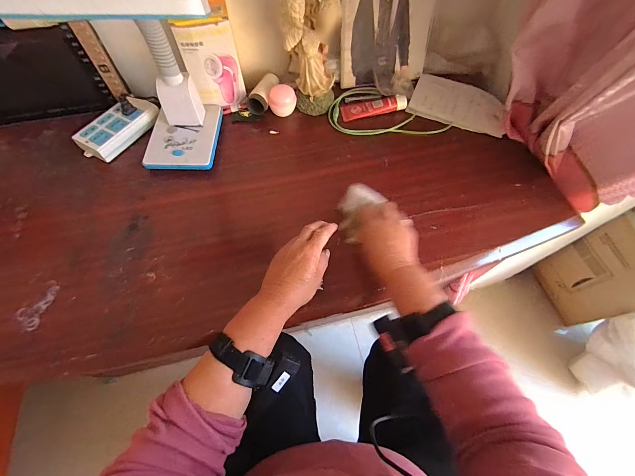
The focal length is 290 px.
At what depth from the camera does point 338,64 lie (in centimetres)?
65.7

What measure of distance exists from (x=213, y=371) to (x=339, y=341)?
756mm

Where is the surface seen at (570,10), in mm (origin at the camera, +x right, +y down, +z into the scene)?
(376, -338, 434)

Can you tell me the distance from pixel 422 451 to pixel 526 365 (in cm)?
81.2

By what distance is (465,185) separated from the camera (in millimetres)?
559

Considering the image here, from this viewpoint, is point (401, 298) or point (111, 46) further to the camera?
point (111, 46)

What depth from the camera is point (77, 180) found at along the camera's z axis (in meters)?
0.55

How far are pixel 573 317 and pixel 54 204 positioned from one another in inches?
58.05

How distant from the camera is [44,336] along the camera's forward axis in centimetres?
42.7

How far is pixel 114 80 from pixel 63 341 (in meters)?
0.50

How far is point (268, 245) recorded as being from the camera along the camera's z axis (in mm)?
503

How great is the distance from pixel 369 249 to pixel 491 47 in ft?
1.97

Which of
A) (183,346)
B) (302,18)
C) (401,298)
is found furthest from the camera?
(302,18)

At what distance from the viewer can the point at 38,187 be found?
1.773ft

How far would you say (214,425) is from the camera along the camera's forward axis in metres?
0.30

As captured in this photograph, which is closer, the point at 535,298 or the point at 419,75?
the point at 419,75

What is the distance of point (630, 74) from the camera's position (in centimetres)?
35.4

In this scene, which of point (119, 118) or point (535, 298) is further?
point (535, 298)

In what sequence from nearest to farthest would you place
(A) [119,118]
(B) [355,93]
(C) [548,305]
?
(A) [119,118]
(B) [355,93]
(C) [548,305]

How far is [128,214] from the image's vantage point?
20.29 inches

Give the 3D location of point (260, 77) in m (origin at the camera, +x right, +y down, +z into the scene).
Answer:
(-0.127, -0.361, 0.657)

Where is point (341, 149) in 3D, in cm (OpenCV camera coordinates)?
(4.8, -18.0, 59.0)

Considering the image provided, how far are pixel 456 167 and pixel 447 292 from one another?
0.56 meters
